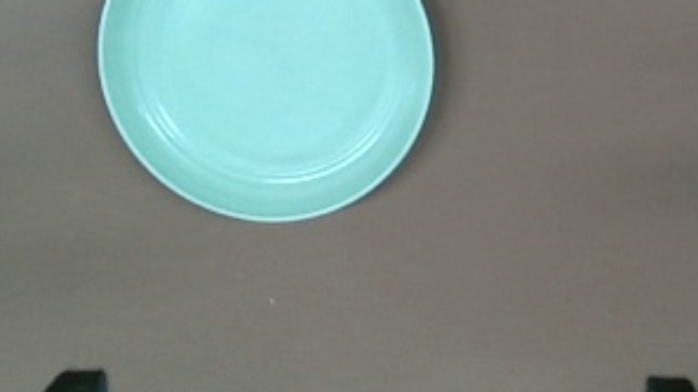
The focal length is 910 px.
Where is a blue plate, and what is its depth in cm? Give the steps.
Position in the image: (264, 29)
Endpoints: (99, 58), (433, 58)
Span in pixels = 433 - 99 = 334 px
Actual span ≈ 19.8 cm
Distance = focal length × actual span / span in pixels = 910 × 19.8 / 334 = 53.9 cm
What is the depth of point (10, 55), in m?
0.56
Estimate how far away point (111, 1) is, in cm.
52.7
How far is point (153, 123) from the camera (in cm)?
56.1
